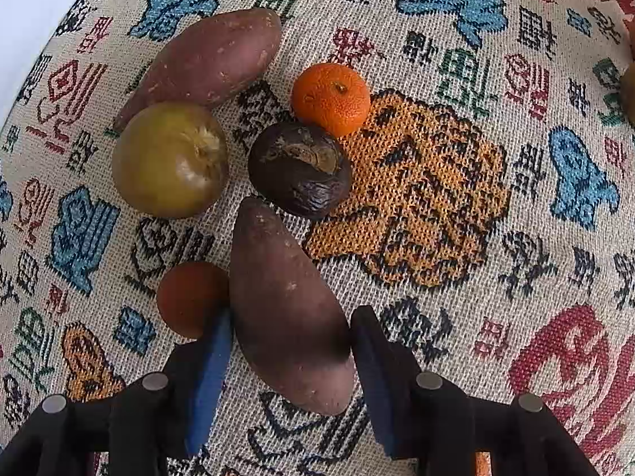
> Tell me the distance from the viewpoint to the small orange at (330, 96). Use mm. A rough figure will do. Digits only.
133
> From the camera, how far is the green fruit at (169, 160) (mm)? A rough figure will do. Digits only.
115
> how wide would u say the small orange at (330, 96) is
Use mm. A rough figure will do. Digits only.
33
